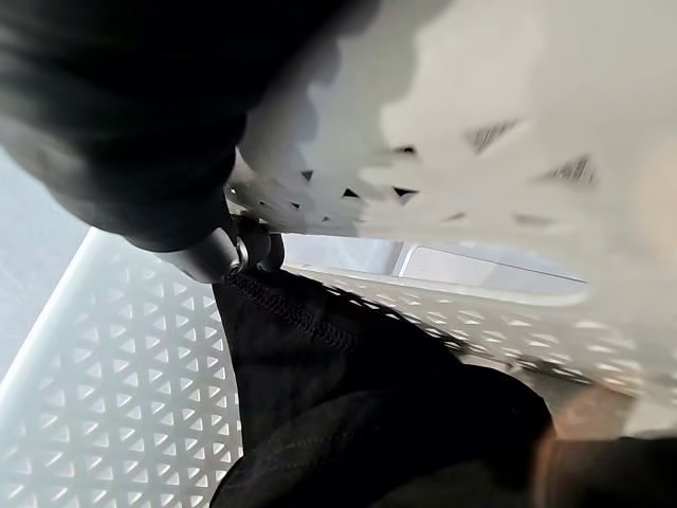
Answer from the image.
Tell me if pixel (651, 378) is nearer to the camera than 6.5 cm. no
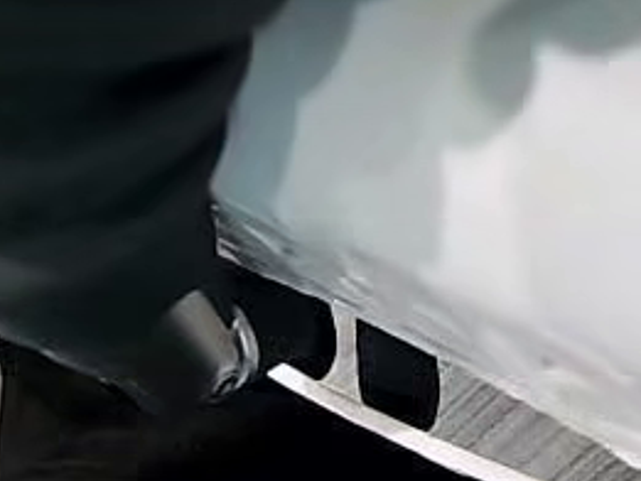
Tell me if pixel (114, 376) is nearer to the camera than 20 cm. yes
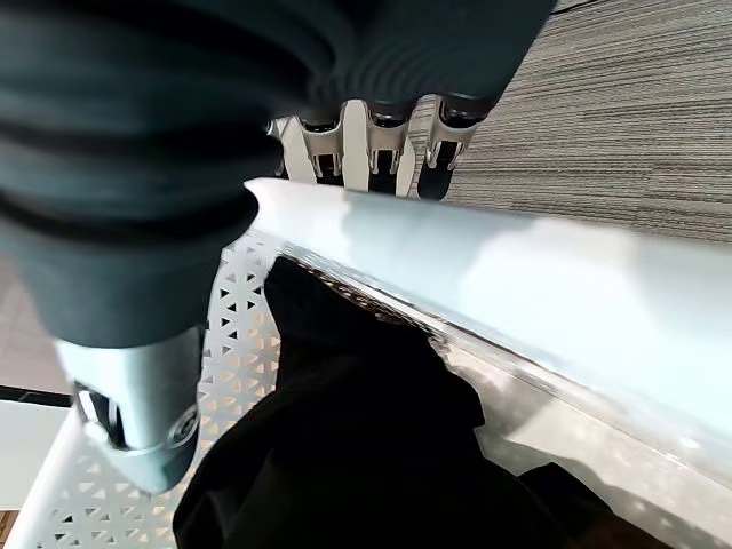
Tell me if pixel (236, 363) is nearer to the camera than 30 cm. yes
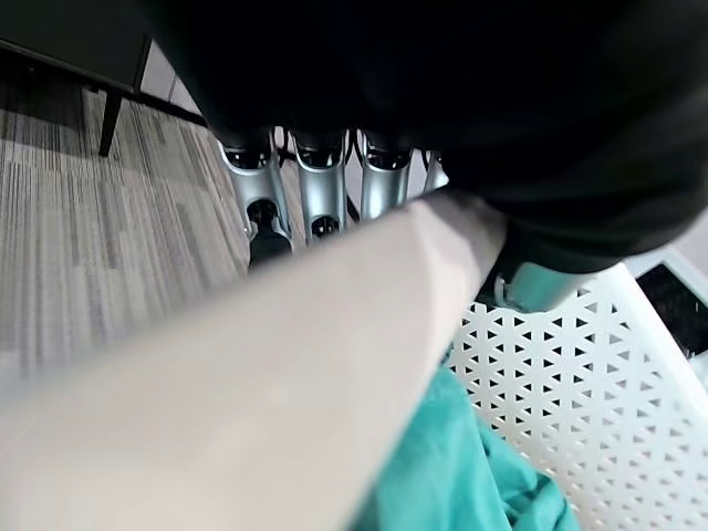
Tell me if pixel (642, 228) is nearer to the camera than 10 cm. yes
